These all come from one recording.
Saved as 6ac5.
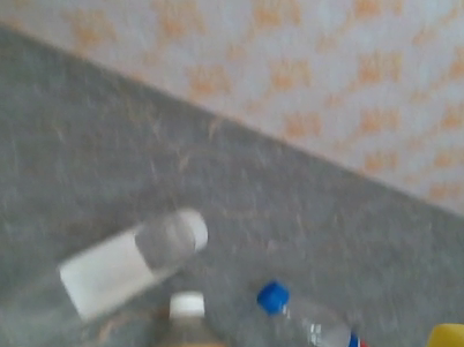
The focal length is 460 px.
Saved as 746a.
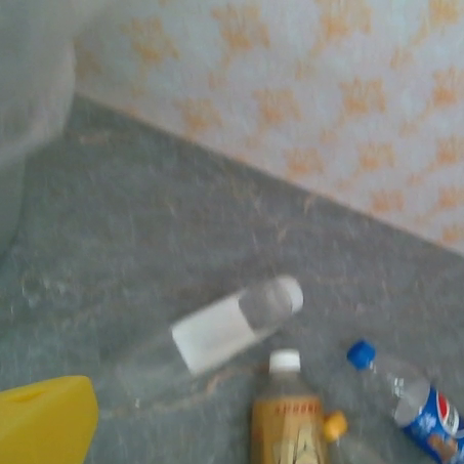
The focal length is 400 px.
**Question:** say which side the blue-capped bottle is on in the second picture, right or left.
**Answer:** right

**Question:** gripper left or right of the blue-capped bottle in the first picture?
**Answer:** left

